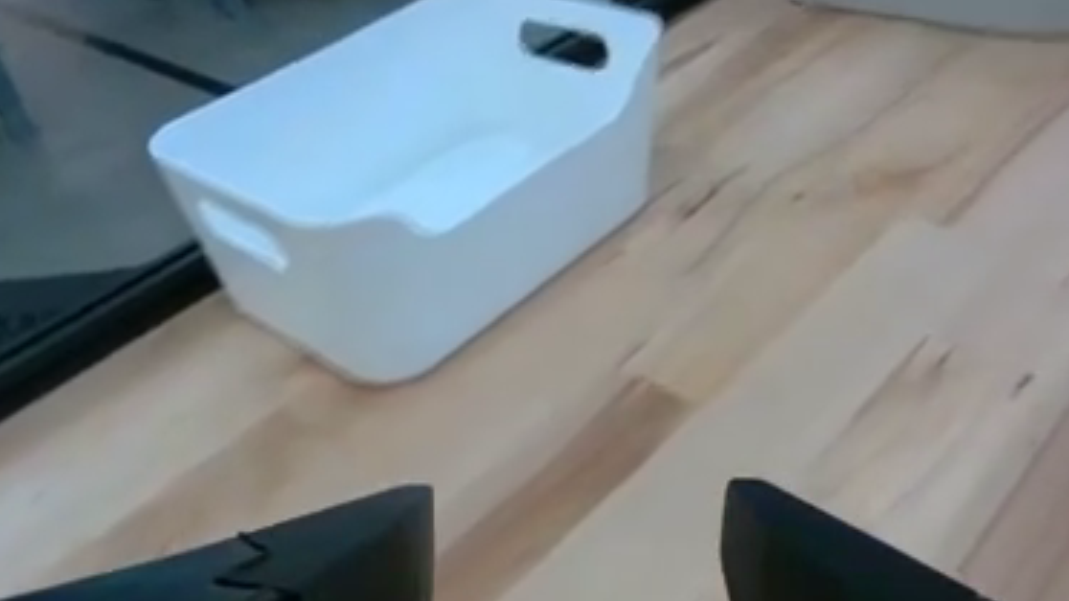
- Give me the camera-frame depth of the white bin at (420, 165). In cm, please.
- approximately 49.9 centimeters
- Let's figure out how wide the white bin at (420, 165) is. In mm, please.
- approximately 212 millimeters
